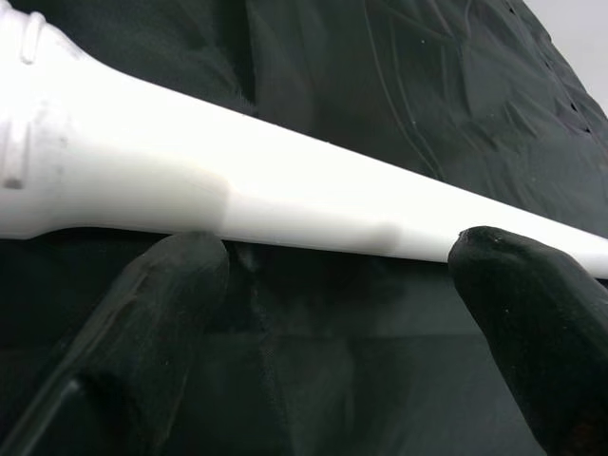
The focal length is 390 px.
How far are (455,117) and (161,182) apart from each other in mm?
210

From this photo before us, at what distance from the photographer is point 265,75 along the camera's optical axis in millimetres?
153

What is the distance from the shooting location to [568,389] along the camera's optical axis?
60 millimetres

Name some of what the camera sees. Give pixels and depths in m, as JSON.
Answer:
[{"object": "leg", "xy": [285, 199], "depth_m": 0.109}]

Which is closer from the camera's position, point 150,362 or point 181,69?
point 150,362

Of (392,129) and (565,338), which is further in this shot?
(392,129)

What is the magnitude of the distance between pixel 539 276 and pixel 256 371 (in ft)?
0.271

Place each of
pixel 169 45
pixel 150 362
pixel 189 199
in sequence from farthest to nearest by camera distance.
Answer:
pixel 169 45
pixel 189 199
pixel 150 362

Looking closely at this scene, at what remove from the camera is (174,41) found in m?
0.134

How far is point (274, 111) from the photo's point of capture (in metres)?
0.152

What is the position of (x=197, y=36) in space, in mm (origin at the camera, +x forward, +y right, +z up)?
(140, -40, 68)

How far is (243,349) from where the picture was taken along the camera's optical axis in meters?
0.118

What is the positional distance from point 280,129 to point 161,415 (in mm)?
80

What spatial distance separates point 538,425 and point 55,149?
101 mm

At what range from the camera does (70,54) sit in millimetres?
79

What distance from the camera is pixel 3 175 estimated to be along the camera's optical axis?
0.232 ft

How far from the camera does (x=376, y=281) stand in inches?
6.11

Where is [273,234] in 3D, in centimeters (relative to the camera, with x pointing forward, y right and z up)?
(11.4, -1.0, -0.3)
